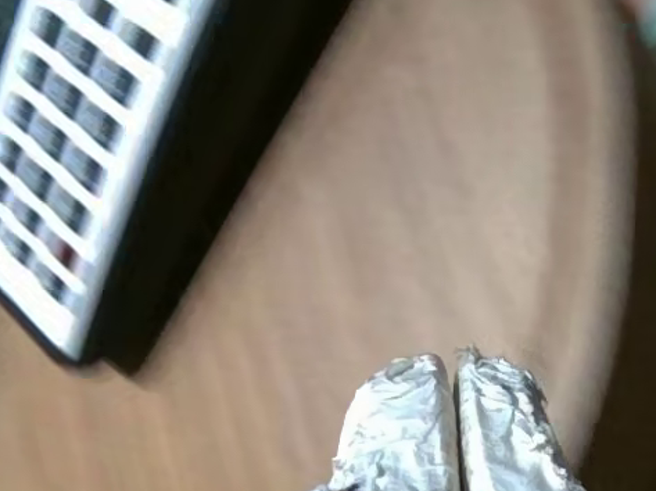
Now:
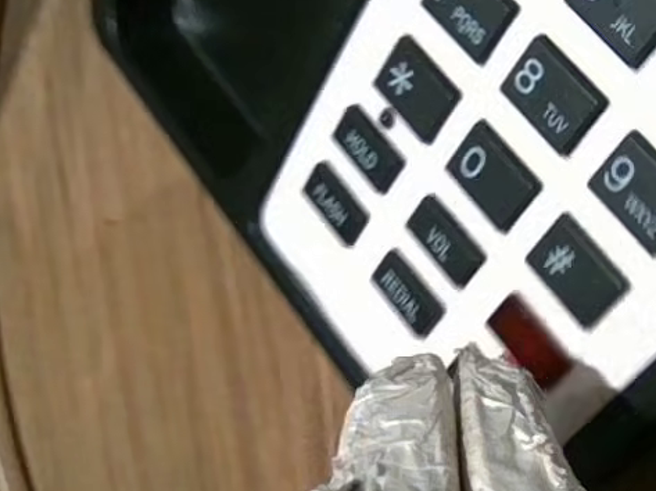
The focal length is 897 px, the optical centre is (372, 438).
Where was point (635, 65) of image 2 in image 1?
[67, 122]
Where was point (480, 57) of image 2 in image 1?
[22, 134]
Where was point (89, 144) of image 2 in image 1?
out of view
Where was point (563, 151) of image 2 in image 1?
[53, 163]
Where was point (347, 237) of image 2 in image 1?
out of view
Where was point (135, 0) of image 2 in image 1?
out of view
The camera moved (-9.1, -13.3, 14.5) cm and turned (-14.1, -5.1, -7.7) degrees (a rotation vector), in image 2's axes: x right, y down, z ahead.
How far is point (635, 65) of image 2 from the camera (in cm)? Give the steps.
Match in image 1: (67, 122)
Lens distortion: small
Without the rotation = (67, 122) rotated by (14.1, 5.1, 7.7) degrees = (185, -182)
Parallax in x = 185 - 635 = -450 px
Pixels from centre = 185 - 372 = -187 px
Depth = (focal length * move right - pixels from centre * move ahead) / parallax = (897 * (-9.1) - (-187) * 14.5) / (-450) = (-8162.7 - (-2711.5)) / (-450) = -5451.2 / (-450) = 12.1 cm
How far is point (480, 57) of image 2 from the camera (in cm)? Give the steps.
Match in image 1: (22, 134)
Lens distortion: small
Without the rotation = (22, 134) rotated by (14.1, 5.1, 7.7) degrees = (136, -172)
Parallax in x = 136 - 480 = -344 px
Pixels from centre = 136 - 372 = -236 px
Depth = (focal length * move right - pixels from centre * move ahead) / parallax = (897 * (-9.1) - (-236) * 14.5) / (-344) = (-8162.7 - (-3422)) / (-344) = -4740.7 / (-344) = 13.8 cm
